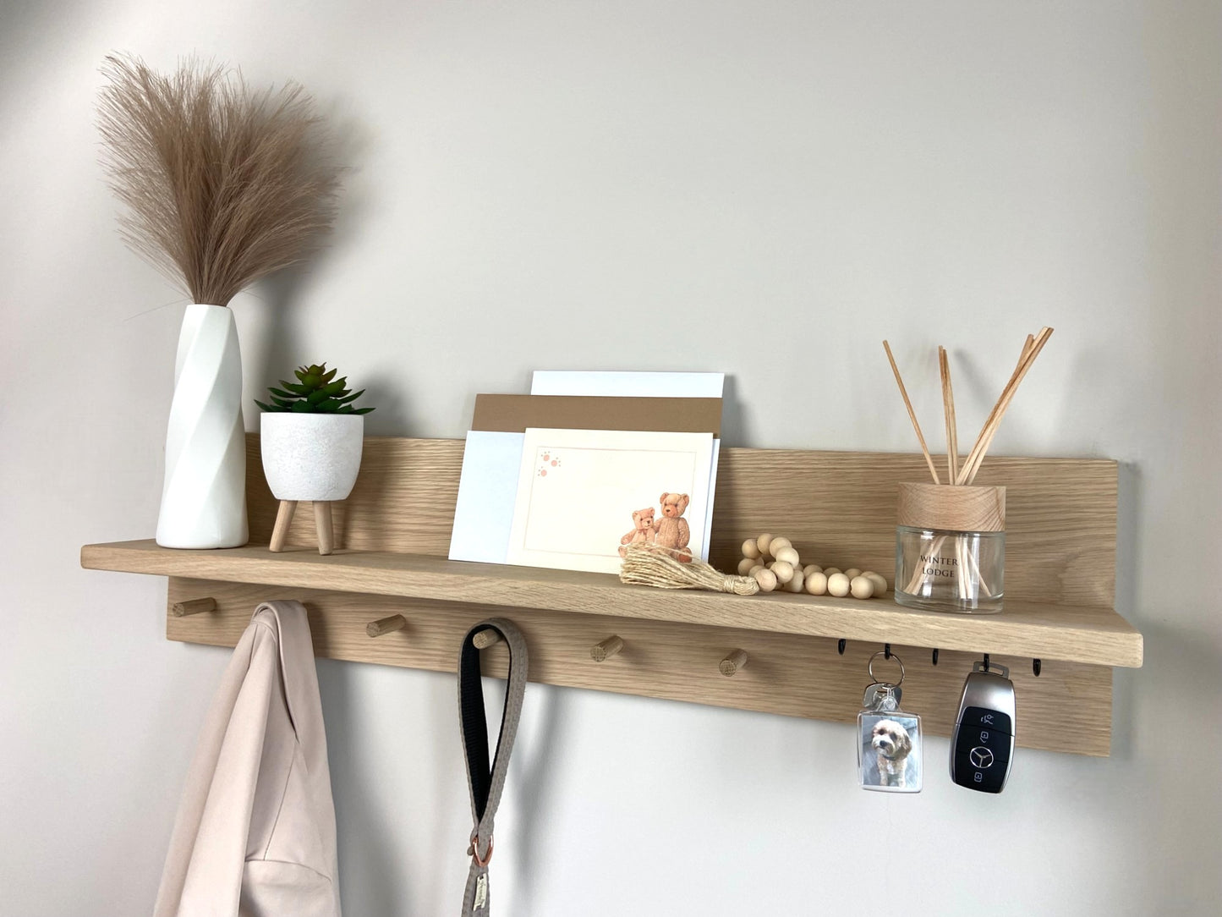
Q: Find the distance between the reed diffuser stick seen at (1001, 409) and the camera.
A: Depth: 28.0 inches.
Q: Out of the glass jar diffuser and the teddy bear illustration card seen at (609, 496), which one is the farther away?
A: That would be the teddy bear illustration card.
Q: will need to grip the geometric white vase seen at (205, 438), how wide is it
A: Something like 2.5 inches.
